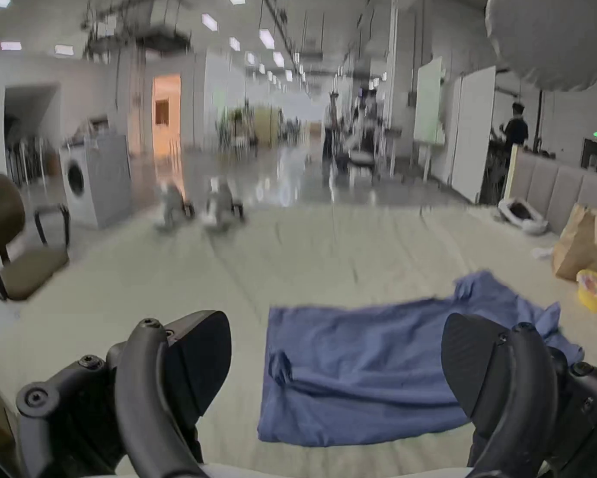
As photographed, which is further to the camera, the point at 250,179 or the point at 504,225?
the point at 250,179

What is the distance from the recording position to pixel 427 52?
4.380 meters

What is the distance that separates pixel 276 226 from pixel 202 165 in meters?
4.692

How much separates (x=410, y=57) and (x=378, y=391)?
22.413 feet

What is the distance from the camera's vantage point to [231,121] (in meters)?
5.879

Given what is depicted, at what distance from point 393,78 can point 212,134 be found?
5151mm

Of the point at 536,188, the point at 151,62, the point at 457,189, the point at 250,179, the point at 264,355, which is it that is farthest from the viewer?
the point at 151,62

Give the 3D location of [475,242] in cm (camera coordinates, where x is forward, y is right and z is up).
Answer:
(75.5, 65.1, -3.5)

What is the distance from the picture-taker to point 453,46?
439.0 centimetres

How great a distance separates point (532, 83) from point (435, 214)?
1.060 metres

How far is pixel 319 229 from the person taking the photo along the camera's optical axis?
89.9cm

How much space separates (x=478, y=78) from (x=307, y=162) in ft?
12.272

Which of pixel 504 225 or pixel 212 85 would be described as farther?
pixel 212 85

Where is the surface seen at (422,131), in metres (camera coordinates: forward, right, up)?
(3.759, 2.220, 1.927)

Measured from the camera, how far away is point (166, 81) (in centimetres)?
563.7

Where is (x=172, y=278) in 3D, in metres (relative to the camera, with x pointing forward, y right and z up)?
(0.618, -0.343, -0.114)

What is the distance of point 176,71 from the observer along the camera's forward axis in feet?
18.155

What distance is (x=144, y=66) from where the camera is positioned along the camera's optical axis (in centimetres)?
531.9

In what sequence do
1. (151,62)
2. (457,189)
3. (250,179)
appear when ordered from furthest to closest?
(151,62) → (250,179) → (457,189)

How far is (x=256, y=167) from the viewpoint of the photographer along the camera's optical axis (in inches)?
182.97

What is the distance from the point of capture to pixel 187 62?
5.439 m

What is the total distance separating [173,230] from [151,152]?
23.571 feet

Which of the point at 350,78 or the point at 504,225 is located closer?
the point at 504,225
